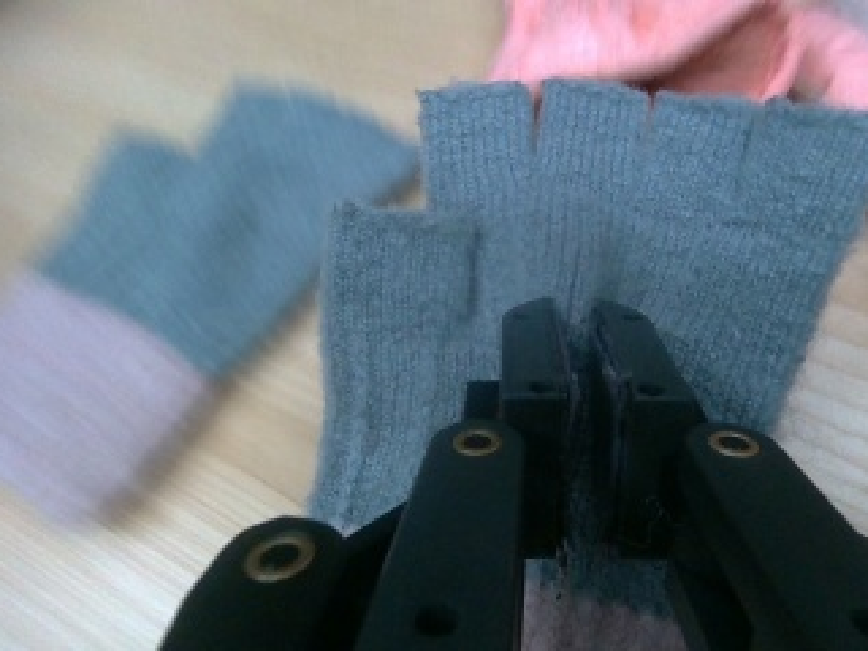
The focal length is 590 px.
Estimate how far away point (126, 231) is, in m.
0.20
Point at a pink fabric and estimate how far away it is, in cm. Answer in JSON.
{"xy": [66, 394], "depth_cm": 18.5}
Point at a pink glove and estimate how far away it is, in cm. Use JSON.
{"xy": [690, 47], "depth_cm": 16.1}
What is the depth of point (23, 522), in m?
0.17
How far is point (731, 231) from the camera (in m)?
0.11
